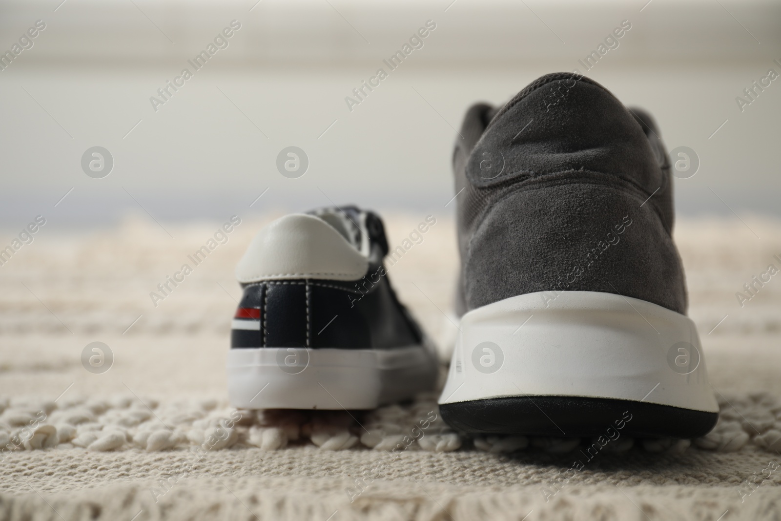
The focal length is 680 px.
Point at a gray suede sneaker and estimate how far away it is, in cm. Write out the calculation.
Location: (571, 273)
Edges: (546, 75), (593, 435)
Apparent size = √((593 − 546)² + (435 − 75)²) = 363 px
True size ≈ 10.7 cm
Distance from the camera = focal length × true size ÷ apparent size = 680 × 10.7 ÷ 363 = 20.0 cm
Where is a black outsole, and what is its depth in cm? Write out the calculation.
Location: (575, 417)
Edges: (441, 412), (715, 422)
Apparent size = √((715 − 441)² + (422 − 412)²) = 274 px
True size ≈ 7.5 cm
Distance from the camera = focal length × true size ÷ apparent size = 680 × 7.5 ÷ 274 = 18.6 cm
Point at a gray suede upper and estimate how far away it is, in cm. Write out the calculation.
Location: (565, 197)
Edges: (462, 124), (685, 286)
Apparent size = √((685 − 462)² + (286 − 124)²) = 276 px
True size ≈ 8.5 cm
Distance from the camera = focal length × true size ÷ apparent size = 680 × 8.5 ÷ 276 = 20.9 cm
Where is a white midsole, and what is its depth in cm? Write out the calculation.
Location: (580, 352)
Edges: (455, 345), (704, 359)
Apparent size = √((704 − 455)² + (359 − 345)²) = 249 px
True size ≈ 7.1 cm
Distance from the camera = focal length × true size ÷ apparent size = 680 × 7.1 ÷ 249 = 19.4 cm
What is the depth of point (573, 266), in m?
0.196
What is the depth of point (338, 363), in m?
0.223
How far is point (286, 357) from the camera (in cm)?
21.6
